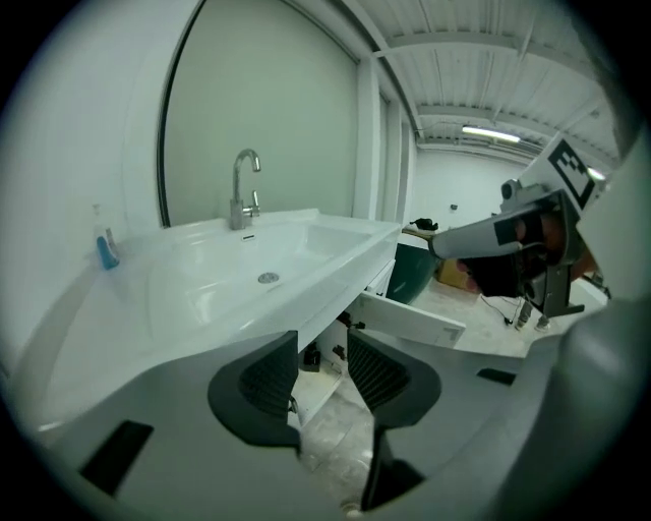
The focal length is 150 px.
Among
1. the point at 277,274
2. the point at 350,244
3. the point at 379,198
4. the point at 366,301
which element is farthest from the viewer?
the point at 379,198

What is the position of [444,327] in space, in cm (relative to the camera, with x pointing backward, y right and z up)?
(-29.9, 28.7, -16.5)

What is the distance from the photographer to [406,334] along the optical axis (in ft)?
1.195

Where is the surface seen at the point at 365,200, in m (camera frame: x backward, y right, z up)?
(-1.524, 0.424, 0.608)

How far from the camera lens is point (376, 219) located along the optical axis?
2.249 meters

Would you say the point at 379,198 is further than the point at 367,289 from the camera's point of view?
Yes

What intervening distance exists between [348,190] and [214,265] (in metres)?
1.359

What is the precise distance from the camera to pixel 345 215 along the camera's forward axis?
1.486 metres

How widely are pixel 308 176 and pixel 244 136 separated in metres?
0.483

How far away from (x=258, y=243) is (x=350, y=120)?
150.2 cm

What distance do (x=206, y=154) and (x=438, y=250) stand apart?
80.0 cm

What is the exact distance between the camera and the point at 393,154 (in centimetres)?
200.2

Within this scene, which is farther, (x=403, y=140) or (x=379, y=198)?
(x=403, y=140)

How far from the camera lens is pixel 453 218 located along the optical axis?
335.2 centimetres

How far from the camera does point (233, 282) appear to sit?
0.429m

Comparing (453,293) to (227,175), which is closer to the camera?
(227,175)

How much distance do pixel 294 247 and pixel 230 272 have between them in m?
0.289

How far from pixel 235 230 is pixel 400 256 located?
2.599 feet

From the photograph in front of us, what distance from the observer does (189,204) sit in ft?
1.546

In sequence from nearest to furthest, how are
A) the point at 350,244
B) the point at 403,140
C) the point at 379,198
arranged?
the point at 350,244, the point at 379,198, the point at 403,140

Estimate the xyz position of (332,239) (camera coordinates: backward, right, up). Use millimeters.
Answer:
(-642, 29, 81)

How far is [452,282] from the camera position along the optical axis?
1629 mm

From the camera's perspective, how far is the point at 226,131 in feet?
1.596
